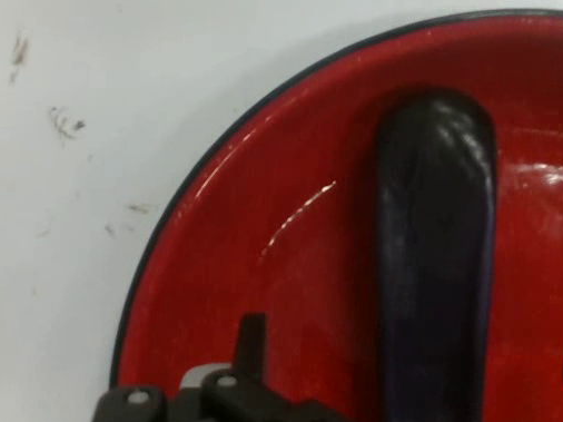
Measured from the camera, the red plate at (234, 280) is 23.3 cm away.
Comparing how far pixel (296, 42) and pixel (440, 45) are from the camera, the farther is pixel (296, 42).
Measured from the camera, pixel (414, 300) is 19.5 cm away.
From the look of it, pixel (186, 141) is 25.7 cm from the camera.
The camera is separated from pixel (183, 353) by 22.6 cm.
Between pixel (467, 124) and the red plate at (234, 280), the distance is 9.4 cm.
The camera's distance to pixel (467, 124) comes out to 20.1 cm.
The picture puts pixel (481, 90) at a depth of 22.2 cm.
